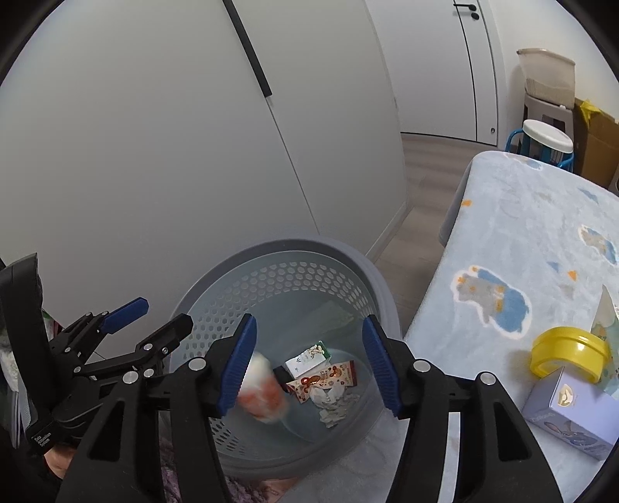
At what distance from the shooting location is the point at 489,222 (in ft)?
0.730

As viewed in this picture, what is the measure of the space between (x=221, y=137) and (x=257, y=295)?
256mm

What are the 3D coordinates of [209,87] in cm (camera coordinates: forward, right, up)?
(27.2, -15.6, 26.6)

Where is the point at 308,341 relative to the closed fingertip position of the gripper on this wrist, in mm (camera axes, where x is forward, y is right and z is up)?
(295, -3, -116)

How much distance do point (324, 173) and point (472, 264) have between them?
40.3 centimetres

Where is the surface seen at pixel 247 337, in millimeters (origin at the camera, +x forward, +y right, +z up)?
(103, -29, -36)

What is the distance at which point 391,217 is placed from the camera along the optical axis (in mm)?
857

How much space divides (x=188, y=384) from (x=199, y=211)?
1.088 ft

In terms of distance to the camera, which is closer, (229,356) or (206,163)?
(229,356)

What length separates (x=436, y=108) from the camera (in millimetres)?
1239

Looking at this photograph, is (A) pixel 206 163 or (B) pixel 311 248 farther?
(A) pixel 206 163

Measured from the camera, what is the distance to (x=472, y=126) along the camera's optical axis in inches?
44.98

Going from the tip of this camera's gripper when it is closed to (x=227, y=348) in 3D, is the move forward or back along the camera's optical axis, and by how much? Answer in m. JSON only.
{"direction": "back", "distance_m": 0.040}

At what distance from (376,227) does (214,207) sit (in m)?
0.573

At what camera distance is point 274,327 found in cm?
38.2

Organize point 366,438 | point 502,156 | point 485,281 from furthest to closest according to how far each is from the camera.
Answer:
point 502,156
point 485,281
point 366,438

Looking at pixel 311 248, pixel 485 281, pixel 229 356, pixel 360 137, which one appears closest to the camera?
pixel 229 356

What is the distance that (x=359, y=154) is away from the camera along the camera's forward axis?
59.7 centimetres

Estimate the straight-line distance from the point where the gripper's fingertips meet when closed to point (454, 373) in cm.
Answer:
12.0

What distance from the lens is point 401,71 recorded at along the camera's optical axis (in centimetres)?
116.8

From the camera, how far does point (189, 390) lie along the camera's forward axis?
0.198 ft

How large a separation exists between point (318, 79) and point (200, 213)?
38.0 cm

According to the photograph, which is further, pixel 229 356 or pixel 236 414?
pixel 236 414

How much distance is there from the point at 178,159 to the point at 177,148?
0.017 metres

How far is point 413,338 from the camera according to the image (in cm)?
17.3

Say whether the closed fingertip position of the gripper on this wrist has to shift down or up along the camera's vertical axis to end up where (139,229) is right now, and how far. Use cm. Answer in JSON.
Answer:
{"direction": "up", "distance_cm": 8.0}

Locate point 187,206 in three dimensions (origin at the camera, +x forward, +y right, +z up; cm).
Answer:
(32.5, -18.9, 8.1)
